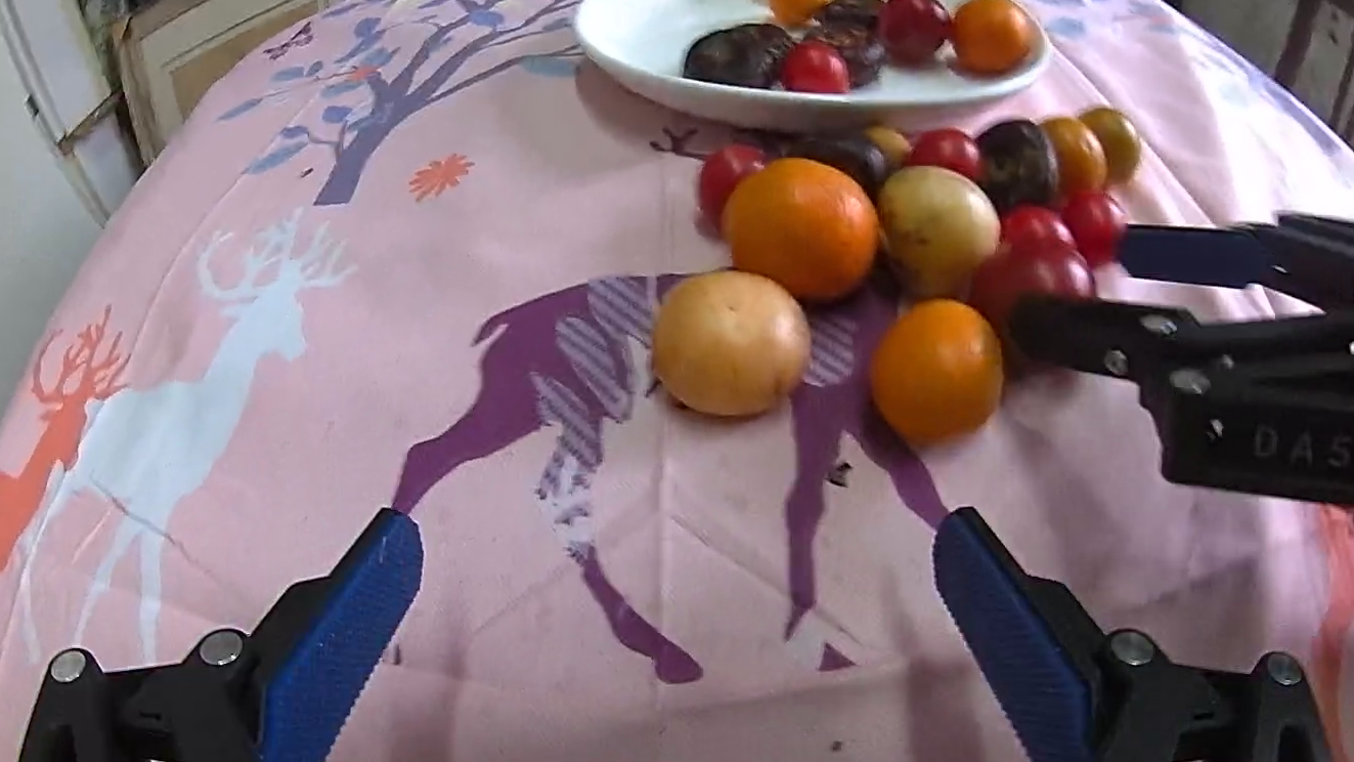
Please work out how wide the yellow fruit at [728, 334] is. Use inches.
approx. 1.7 in

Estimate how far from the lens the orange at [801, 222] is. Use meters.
approx. 0.172 m

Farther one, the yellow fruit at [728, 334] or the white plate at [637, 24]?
the white plate

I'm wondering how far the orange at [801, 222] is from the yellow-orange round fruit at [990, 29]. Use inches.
approx. 7.8 in

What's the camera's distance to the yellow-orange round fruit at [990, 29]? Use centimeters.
approx. 26.2 cm

